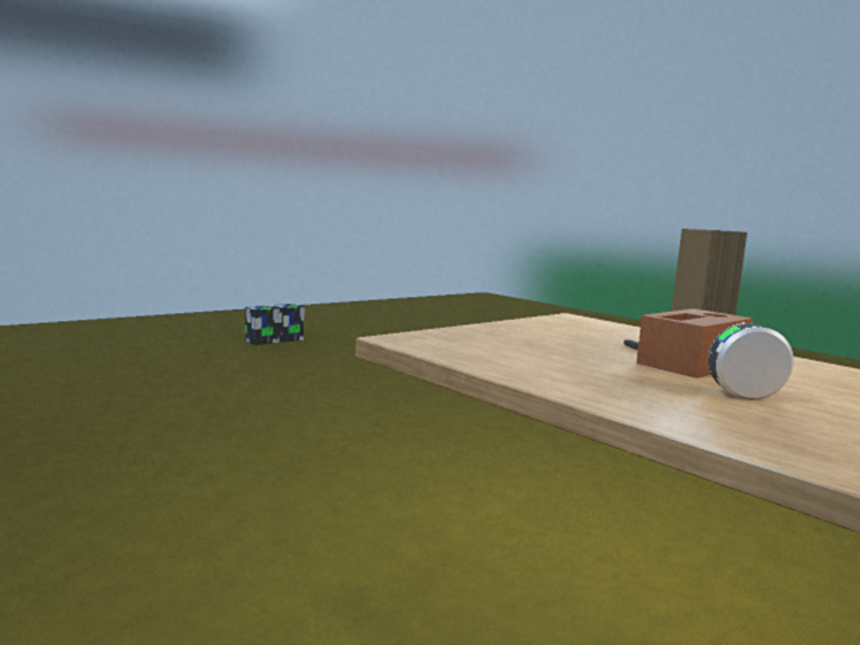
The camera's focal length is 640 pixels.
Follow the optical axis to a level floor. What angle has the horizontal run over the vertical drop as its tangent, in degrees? 80
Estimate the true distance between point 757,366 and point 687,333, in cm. 11.6
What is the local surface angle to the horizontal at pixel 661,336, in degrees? 90
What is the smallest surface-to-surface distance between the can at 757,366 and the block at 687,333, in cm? 5.6
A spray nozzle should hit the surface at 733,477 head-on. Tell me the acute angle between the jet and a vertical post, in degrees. 90
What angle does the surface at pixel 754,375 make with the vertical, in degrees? 0
